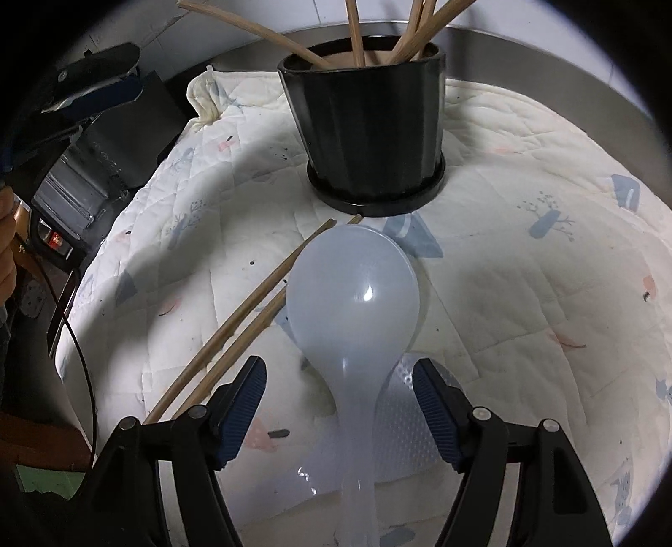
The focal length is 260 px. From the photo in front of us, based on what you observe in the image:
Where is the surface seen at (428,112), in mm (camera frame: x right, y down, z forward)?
(52, -92, 120)

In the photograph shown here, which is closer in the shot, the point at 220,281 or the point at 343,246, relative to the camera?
the point at 343,246

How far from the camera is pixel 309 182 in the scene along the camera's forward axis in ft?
0.705

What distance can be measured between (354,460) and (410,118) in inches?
7.37

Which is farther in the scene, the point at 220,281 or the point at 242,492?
the point at 220,281

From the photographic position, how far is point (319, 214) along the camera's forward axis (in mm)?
195

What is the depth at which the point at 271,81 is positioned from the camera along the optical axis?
272 millimetres

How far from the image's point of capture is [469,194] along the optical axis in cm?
17.8

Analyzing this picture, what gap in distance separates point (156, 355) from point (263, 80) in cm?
35.1

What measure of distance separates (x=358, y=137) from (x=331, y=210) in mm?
72

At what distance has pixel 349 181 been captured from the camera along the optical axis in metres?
0.165

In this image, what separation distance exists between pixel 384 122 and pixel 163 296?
8.55 inches

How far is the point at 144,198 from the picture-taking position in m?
0.287

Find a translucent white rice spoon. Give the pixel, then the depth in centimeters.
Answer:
[354, 294], 15.3 centimeters

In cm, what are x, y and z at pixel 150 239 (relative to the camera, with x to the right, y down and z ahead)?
(-20.8, -4.2, 23.6)

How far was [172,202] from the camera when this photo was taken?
0.839ft

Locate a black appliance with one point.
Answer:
[100,159]

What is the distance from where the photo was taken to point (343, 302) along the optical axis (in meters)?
0.153

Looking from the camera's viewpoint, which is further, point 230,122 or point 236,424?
point 230,122
